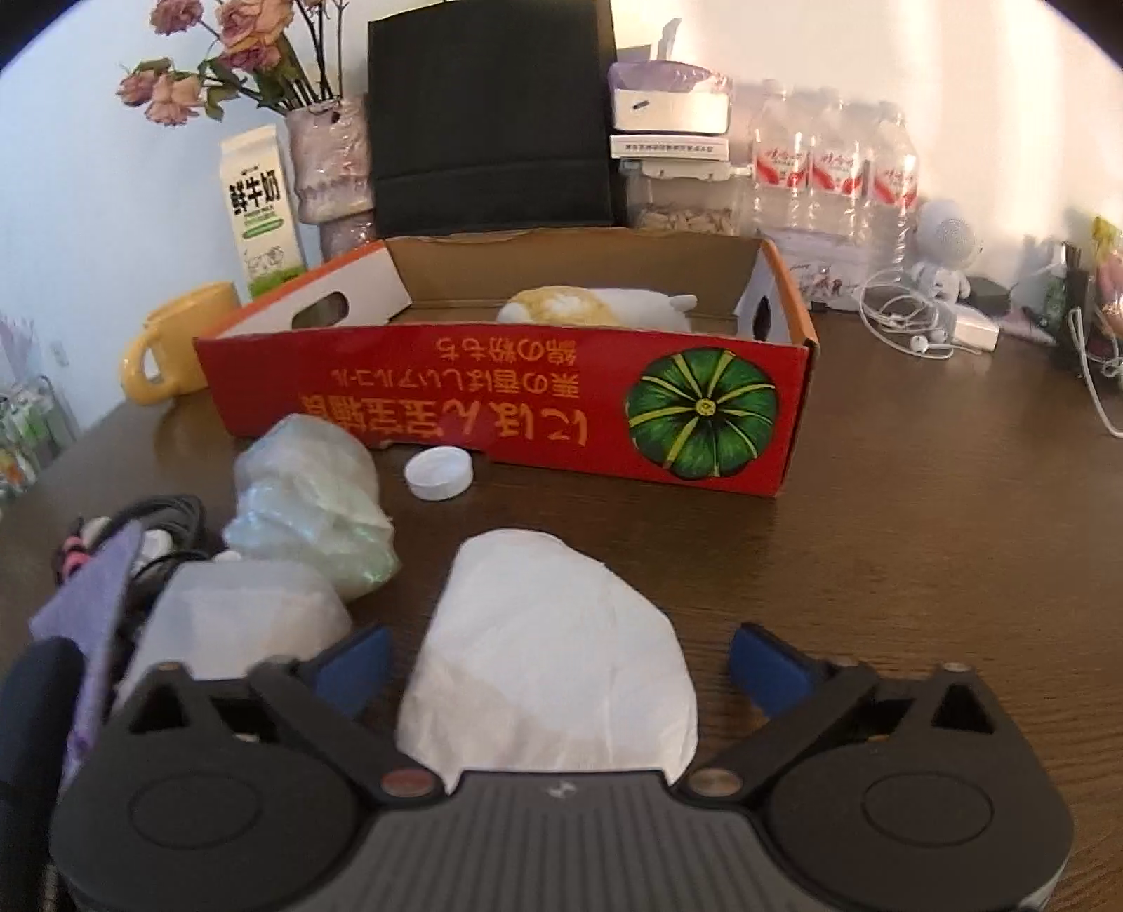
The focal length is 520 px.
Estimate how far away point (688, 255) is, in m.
0.35
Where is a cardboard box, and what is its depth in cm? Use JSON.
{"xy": [415, 362], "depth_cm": 21.3}
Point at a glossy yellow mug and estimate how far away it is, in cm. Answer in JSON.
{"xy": [169, 334], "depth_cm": 32.9}
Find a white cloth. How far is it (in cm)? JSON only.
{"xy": [547, 666], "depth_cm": 11.9}
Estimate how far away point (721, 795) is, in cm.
5.4
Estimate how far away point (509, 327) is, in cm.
19.1
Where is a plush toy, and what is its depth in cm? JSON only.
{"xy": [559, 305], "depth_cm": 24.5}
